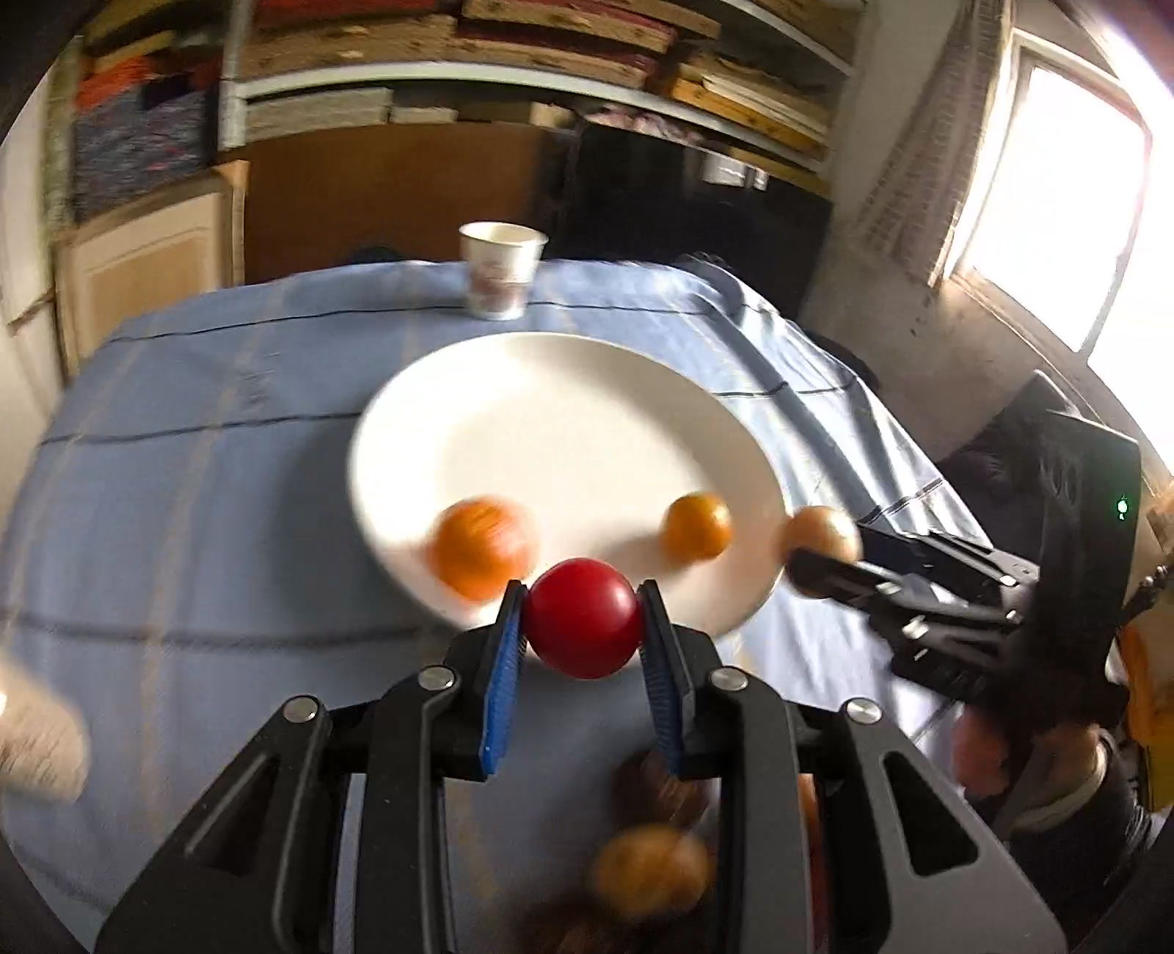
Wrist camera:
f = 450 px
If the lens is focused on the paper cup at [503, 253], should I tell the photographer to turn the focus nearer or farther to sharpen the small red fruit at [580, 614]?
nearer
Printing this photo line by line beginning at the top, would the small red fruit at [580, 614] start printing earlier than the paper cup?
no
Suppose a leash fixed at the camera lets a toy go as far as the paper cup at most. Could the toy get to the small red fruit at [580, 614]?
yes
